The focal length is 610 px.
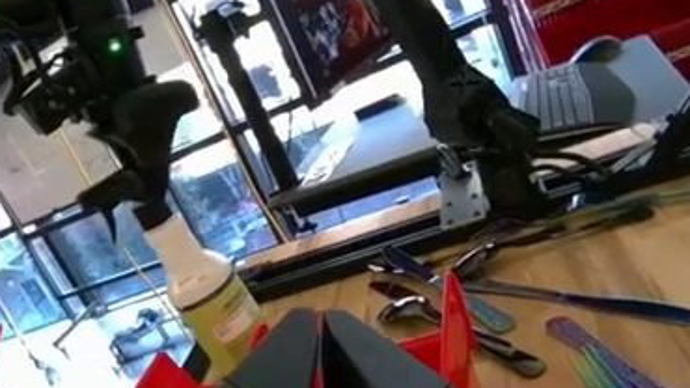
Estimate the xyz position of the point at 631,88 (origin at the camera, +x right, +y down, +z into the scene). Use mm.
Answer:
(526, -194, 1218)

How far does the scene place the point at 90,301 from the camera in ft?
12.727

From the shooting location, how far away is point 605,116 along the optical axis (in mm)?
1102

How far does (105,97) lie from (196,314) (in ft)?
0.722

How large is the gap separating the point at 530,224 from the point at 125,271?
3607 mm

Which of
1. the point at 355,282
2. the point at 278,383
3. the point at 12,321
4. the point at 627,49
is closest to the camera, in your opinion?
the point at 278,383

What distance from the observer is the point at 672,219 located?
0.596m

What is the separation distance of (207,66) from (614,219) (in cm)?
302.0

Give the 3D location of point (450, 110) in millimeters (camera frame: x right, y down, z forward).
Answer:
(107, -86, 659)

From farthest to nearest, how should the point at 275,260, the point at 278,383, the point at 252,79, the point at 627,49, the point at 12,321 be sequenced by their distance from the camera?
the point at 12,321
the point at 627,49
the point at 252,79
the point at 275,260
the point at 278,383

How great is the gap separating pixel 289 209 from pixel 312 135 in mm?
458

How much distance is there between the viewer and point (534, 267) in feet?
2.000

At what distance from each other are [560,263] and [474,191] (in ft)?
0.612

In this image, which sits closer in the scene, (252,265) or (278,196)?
(252,265)

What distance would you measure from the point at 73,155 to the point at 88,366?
52.45 inches

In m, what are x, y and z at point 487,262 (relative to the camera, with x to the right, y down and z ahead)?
(0.145, 0.072, 0.649)

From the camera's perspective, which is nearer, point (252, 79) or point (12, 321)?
point (252, 79)

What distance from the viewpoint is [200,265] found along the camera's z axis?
0.566 m

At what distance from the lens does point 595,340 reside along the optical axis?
1.561ft

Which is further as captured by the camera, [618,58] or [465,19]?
[465,19]

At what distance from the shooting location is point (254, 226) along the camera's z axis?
3.682 m

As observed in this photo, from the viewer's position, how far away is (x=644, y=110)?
3.552ft

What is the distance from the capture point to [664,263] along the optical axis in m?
0.539
